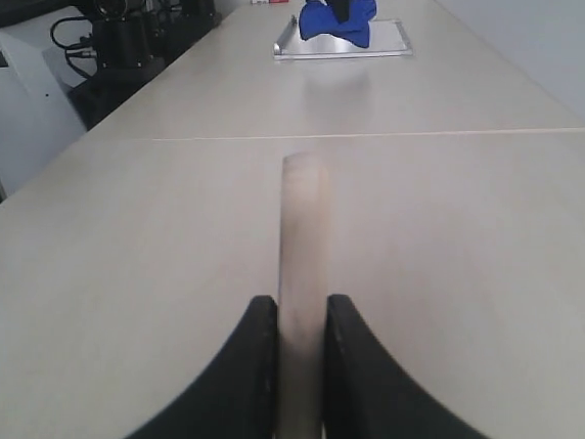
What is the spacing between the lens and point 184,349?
36.3cm

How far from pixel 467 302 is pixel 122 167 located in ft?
1.473

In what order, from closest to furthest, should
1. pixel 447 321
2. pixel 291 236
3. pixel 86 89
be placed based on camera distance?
pixel 291 236, pixel 447 321, pixel 86 89

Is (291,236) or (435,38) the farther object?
(435,38)

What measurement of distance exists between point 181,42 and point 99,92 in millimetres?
311

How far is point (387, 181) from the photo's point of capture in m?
0.565

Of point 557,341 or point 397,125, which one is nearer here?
point 557,341

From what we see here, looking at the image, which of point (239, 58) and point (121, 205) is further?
point (239, 58)

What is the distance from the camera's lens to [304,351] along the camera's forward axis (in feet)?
0.326

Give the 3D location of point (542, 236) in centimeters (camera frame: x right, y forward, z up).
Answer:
(22.5, 45.6, -1.5)

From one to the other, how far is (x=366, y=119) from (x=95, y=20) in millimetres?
595

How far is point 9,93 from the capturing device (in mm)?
1211

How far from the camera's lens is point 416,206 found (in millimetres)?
515

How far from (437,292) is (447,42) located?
90.2cm

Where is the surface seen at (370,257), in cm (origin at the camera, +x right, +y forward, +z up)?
(6.9, 44.3, -3.3)

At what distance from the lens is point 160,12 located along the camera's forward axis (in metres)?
1.507

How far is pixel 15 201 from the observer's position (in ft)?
1.887

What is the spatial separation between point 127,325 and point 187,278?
64mm

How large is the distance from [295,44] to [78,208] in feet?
2.623

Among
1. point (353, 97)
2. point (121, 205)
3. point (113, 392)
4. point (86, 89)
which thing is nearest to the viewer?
point (113, 392)

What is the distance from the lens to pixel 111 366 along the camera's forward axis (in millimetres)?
353

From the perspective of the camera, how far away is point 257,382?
82 millimetres

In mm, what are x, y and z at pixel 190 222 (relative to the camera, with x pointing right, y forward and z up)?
(-103, 511, -3)
